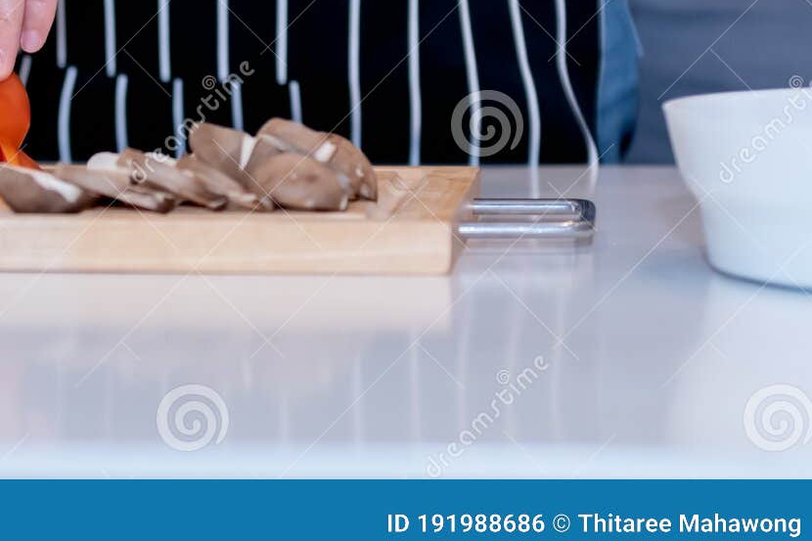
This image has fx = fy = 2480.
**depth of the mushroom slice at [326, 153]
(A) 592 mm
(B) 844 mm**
B

